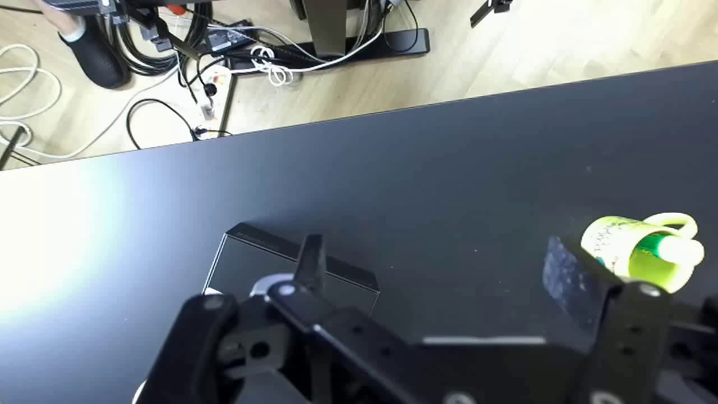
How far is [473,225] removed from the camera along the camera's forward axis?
1.894 ft

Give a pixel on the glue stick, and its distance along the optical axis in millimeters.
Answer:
(672, 248), 482 millimeters

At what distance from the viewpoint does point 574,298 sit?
0.140 metres

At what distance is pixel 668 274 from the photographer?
51.9cm

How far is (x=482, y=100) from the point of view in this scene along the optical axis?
553 millimetres

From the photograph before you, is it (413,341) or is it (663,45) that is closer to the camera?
(413,341)

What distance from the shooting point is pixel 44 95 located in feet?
4.287

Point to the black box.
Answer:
[256,262]

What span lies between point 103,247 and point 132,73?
0.966 metres

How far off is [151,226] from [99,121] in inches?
39.11

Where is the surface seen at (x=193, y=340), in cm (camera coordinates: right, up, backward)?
(-3.8, -3.1, -9.4)

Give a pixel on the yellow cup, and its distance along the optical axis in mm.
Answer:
(608, 239), 535 mm

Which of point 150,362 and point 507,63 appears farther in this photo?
point 507,63

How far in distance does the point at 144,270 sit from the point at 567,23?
4.581 feet

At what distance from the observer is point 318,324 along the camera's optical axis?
0.093 m

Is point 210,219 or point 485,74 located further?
point 485,74

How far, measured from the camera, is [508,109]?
55.7 centimetres

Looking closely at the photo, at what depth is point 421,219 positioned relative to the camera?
57.3 centimetres

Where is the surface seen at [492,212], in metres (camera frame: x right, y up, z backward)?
(0.183, -0.012, -0.576)

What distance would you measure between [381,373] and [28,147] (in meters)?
1.659
